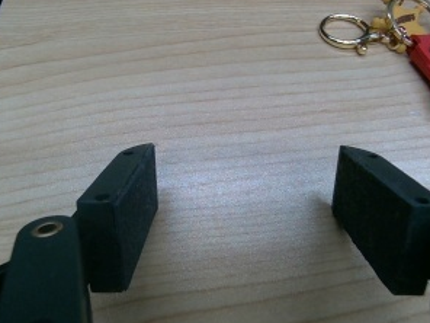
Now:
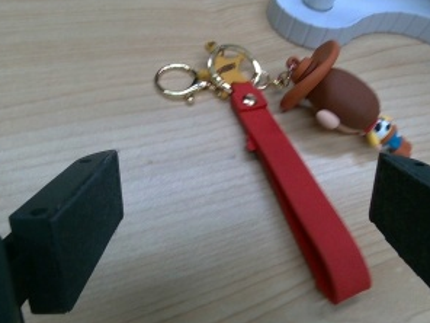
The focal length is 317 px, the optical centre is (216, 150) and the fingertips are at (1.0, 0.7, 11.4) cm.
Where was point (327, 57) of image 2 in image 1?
out of view
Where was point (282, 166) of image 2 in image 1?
out of view
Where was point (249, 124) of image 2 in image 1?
out of view
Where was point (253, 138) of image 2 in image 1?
out of view
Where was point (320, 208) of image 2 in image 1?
out of view
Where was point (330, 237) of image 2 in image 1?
out of view
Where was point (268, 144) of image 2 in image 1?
out of view
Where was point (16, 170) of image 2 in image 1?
[183, 103]
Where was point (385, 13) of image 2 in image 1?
out of view
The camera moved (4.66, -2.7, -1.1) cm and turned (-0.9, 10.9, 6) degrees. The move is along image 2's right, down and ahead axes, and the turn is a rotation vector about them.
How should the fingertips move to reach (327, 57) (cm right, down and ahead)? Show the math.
Match in image 1: out of view, so can't triangulate
Depth ≈ 14.4 cm
Right of the camera = (x - centre x) · depth / focal length = (327 - 216) · 14.4 / 317 = 5.0 cm
Down from the camera = (y - centre y) · depth / focal length = (57 - 150) · 14.4 / 317 = -4.2 cm
Offset = (right, down, depth) - fingertips = (5.0, -4.2, 14.4) - (1.0, 0.7, 11.4) = (4.0, -4.9, 3.0) cm
Between the fingers? no
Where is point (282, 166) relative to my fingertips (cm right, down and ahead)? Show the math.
Match in image 1: out of view, so can't triangulate
Depth ≈ 13.9 cm
Right of the camera = (x - centre x) · depth / focal length = (282 - 216) · 13.9 / 317 = 2.9 cm
Down from the camera = (y - centre y) · depth / focal length = (166 - 150) · 13.9 / 317 = 0.7 cm
Offset = (right, down, depth) - fingertips = (2.9, 0.7, 13.9) - (1.0, 0.7, 11.4) = (1.9, 0.0, 2.5) cm
Between the fingers? no
